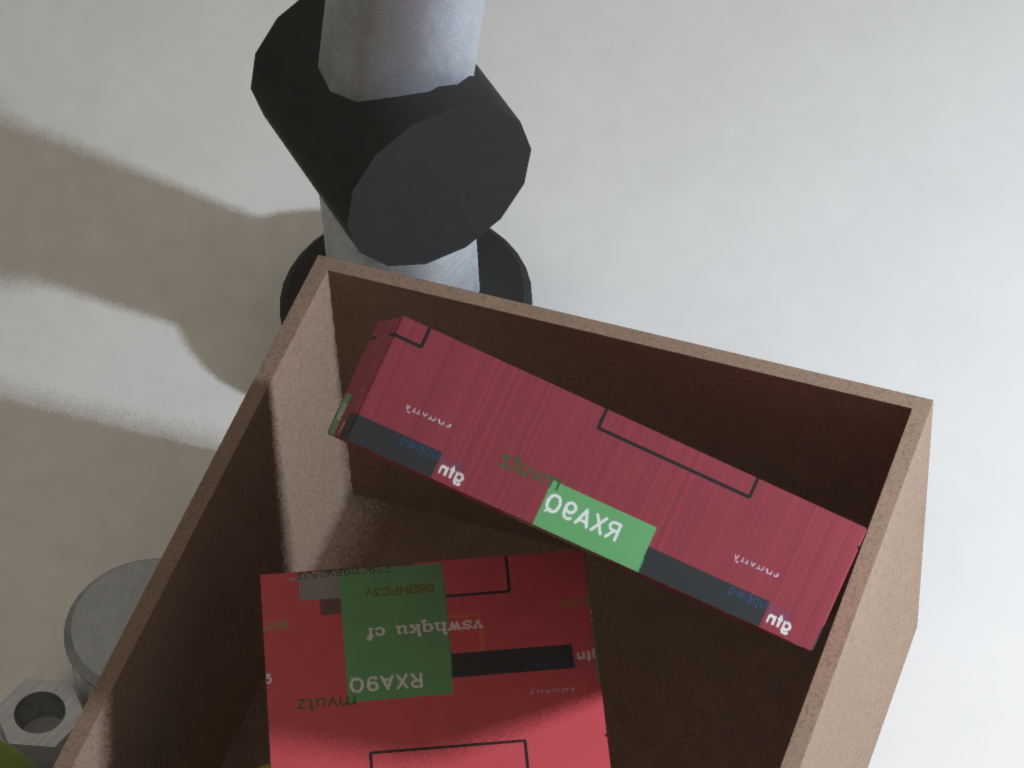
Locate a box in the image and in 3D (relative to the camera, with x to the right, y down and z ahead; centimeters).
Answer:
[597, 480], at (3.5, 3.9, 152.2)

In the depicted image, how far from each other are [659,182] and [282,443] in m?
0.356

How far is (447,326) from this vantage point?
1763 mm

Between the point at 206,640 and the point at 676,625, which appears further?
the point at 676,625

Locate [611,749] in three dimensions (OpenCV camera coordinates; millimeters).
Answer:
(47, 174, 1780)

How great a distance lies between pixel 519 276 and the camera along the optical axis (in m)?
1.938

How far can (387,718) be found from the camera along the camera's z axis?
1.604m

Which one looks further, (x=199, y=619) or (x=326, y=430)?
(x=326, y=430)

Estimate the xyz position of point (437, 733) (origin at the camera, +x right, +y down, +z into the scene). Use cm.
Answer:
(-3.2, 14.9, 160.0)

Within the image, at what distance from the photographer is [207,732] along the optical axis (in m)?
1.750

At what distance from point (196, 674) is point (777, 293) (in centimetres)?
42.4

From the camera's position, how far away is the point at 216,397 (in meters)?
1.938

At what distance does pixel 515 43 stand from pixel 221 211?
0.663 feet

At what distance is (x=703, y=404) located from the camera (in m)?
1.741

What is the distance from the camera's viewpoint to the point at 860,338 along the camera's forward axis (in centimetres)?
194.7

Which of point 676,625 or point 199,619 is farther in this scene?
point 676,625

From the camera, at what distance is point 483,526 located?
1.871m

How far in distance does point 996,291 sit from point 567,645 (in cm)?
44.2
